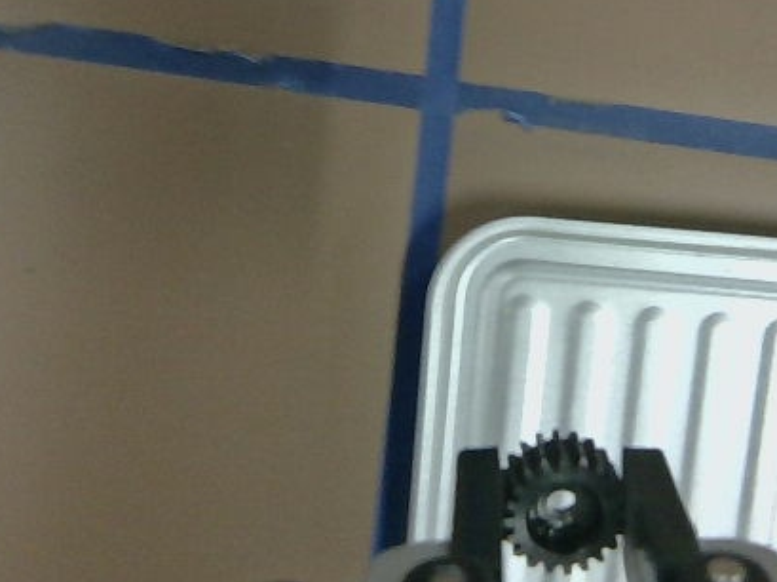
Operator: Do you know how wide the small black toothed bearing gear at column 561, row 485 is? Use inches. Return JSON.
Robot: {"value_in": 0.7}
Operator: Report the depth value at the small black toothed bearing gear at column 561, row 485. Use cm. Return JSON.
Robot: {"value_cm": 14.4}
